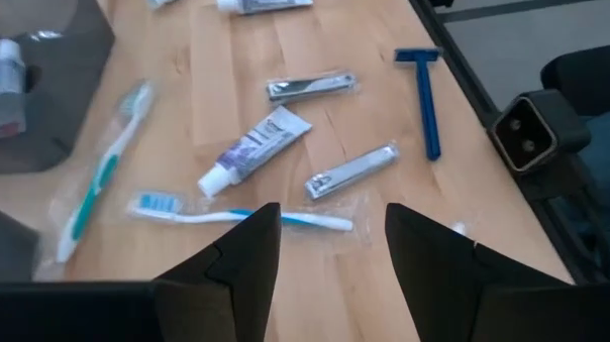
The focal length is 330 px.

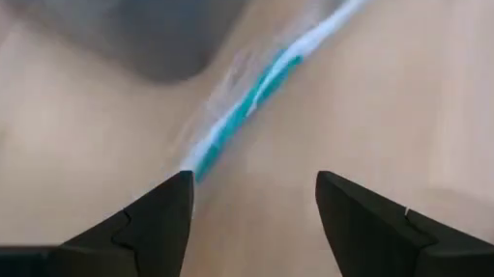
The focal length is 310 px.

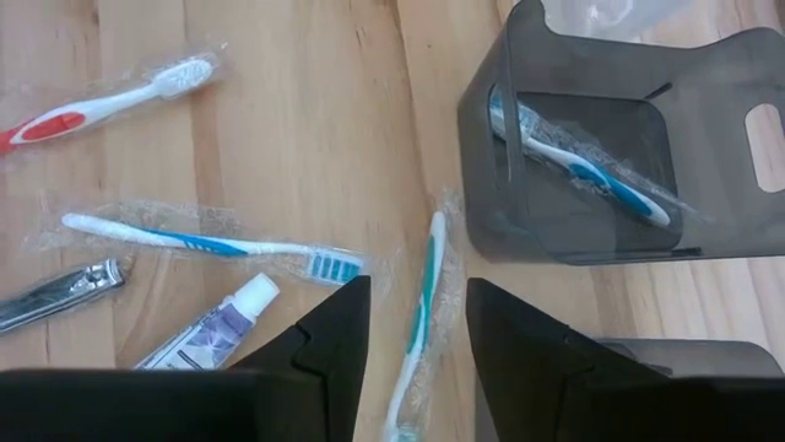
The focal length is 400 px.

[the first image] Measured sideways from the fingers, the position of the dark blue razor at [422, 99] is 8.8 cm to the right.
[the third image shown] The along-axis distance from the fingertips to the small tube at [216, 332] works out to 7.3 cm.
